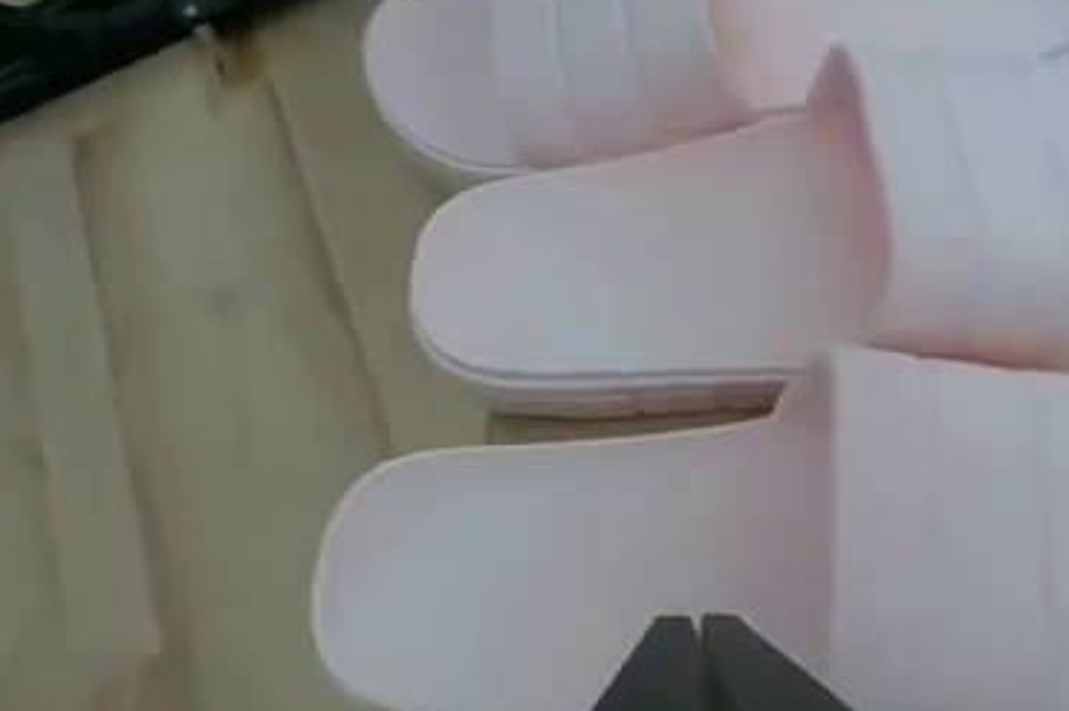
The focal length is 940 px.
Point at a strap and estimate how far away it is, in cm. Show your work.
Pixel: (605, 36)
Endpoints: (499, 68), (712, 29)
Size in pixels = √((712 - 499)² + (68 - 29)²) = 217 px
True size ≈ 6.7 cm
Distance from the camera = focal length · true size / size in pixels = 940 · 6.7 / 217 = 29.0 cm
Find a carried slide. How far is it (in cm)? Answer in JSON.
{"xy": [1041, 556], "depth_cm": 19.7}
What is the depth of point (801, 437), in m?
0.239
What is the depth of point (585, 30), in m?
0.280
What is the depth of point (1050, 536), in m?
0.198
